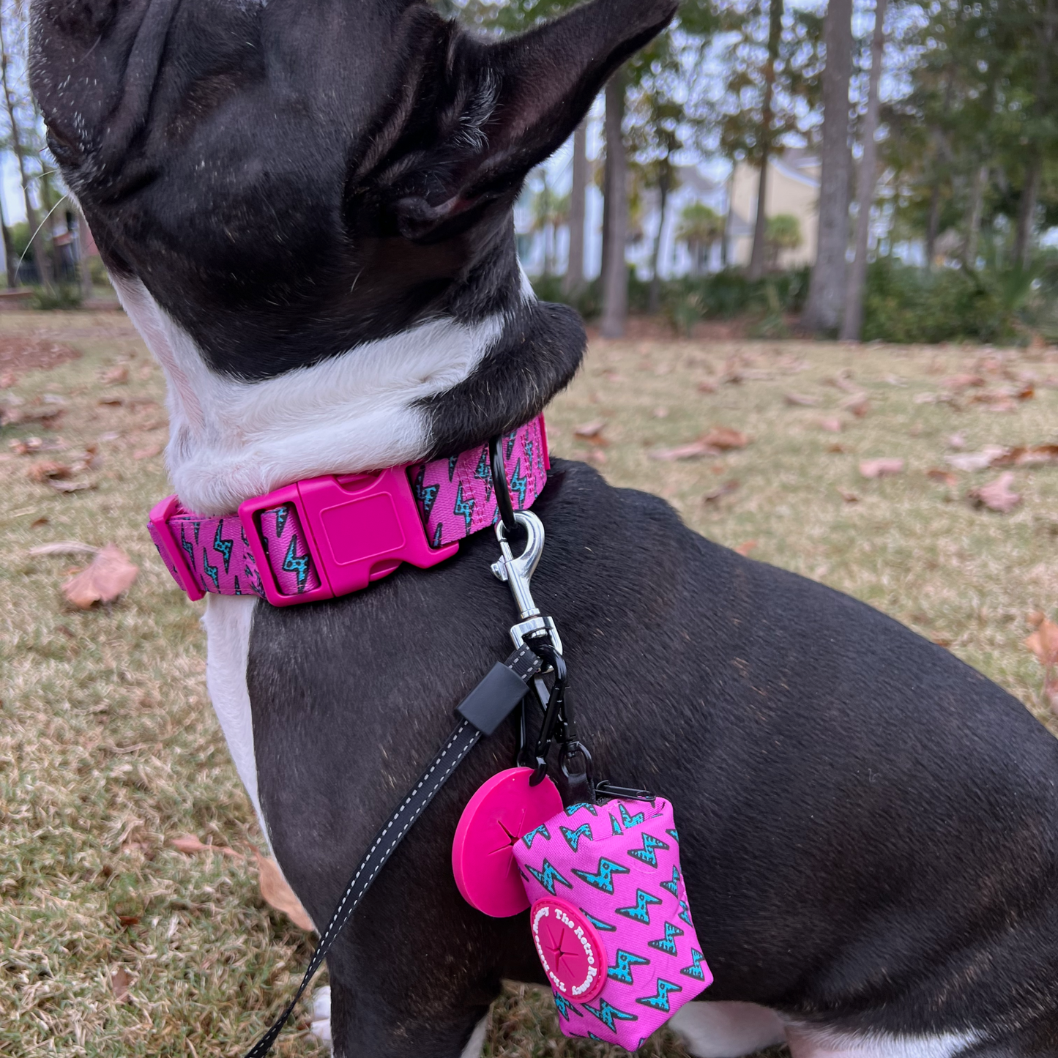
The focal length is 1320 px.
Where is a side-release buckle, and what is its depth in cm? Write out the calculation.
Pixel: (347, 530)
Opposite edges: (247, 539), (457, 543)
Apparent size = √((457 - 247)² + (543 - 539)²) = 210 px
Real size ≈ 6.6 cm
Depth = focal length · real size / apparent size = 1320 · 6.6 / 210 = 41.5 cm
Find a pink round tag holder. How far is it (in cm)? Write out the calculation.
Pixel: (498, 839)
Opposite edges: (477, 909), (523, 768)
Apparent size = √((523 - 477)² + (909 - 768)²) = 148 px
Real size ≈ 4.5 cm
Depth = focal length · real size / apparent size = 1320 · 4.5 / 148 = 40.1 cm
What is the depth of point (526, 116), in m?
0.393
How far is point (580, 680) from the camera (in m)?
0.426
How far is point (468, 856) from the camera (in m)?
0.394
